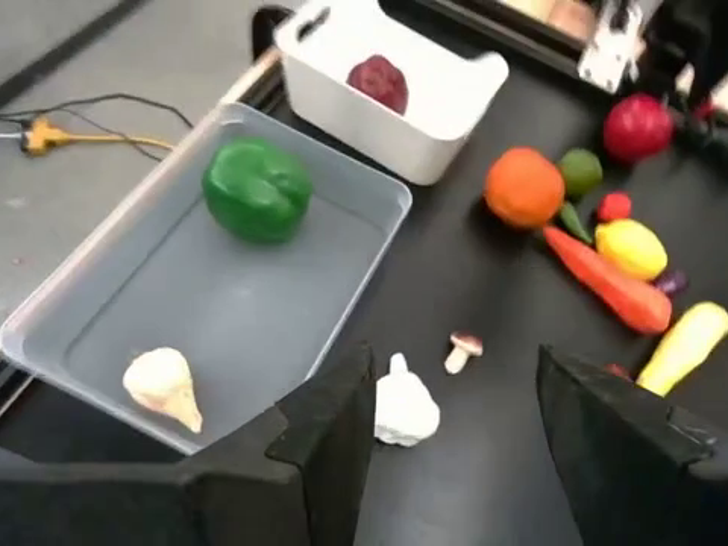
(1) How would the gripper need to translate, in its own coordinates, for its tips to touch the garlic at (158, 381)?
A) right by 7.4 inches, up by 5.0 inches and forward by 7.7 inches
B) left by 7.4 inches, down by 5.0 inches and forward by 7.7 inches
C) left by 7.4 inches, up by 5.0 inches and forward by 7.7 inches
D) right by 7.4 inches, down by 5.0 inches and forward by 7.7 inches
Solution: B
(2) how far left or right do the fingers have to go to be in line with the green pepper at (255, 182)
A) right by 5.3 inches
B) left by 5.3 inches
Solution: B
